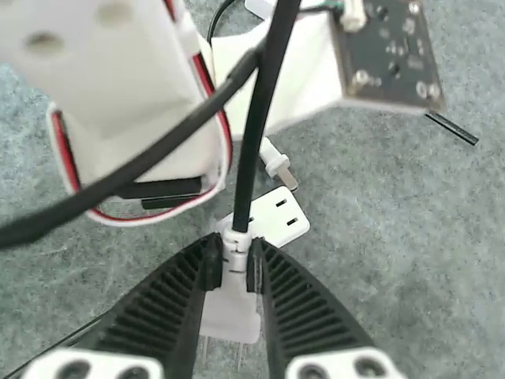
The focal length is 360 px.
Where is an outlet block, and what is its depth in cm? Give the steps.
Pixel: (268, 217)
Edge pixels: (262, 195), (288, 242)
Span in the image = sqrt((288 - 262)^2 + (242 - 195)^2) = 54 px
Actual span ≈ 3.2 cm
Depth = focal length * actual span / span in the image = 360 * 3.2 / 54 = 21.3 cm
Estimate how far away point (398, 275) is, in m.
0.23
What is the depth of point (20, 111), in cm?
21.3
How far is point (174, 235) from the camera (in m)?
0.21
